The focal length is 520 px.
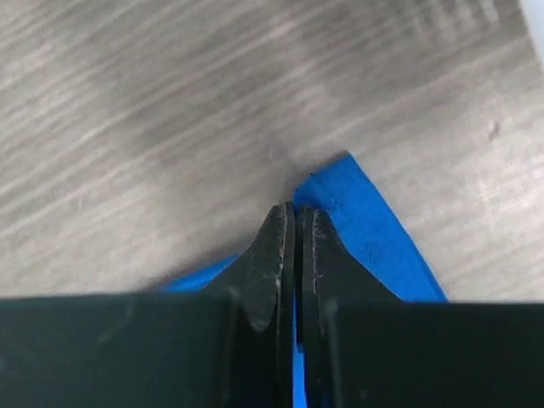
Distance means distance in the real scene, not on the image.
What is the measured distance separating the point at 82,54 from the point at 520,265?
0.472 feet

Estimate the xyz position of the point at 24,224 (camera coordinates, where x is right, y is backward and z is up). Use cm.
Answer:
(-7.5, -16.4, -0.6)

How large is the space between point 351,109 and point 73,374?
12.2 centimetres

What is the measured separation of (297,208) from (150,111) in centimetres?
5.0

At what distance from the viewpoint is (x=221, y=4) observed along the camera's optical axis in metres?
0.137

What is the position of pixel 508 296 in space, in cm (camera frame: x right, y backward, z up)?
(7.5, -16.1, -2.9)

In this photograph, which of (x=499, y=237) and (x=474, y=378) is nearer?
(x=474, y=378)

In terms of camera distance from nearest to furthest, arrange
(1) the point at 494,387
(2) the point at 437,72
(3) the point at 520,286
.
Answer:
(1) the point at 494,387
(2) the point at 437,72
(3) the point at 520,286

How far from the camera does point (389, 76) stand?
14.0 centimetres

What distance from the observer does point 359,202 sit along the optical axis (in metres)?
0.151

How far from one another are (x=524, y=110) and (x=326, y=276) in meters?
0.087

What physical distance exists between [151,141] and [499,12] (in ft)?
0.340

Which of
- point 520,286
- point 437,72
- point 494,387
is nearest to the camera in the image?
point 494,387

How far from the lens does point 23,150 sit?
0.511 feet

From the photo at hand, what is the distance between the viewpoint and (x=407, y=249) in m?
0.155

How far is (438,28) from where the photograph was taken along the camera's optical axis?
13.5cm

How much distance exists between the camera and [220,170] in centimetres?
15.3

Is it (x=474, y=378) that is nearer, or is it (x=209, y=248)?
(x=474, y=378)

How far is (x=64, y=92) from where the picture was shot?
149 mm

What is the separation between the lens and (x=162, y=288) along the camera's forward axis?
0.552ft

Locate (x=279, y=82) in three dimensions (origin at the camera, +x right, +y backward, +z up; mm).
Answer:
(2, -143, 34)

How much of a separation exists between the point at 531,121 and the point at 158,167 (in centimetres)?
10.9

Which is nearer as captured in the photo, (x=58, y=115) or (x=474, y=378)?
(x=474, y=378)
